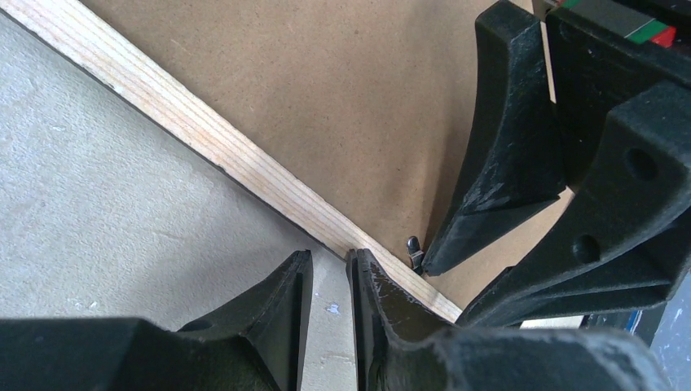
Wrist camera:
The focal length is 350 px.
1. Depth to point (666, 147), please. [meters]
Around 0.068m.
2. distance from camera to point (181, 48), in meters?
Around 0.119m.
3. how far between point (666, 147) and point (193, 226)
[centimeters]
Around 14.3cm.
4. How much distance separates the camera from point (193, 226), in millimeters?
Around 136mm.
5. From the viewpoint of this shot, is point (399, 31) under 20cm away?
Yep.
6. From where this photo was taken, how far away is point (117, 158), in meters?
Around 0.122m.
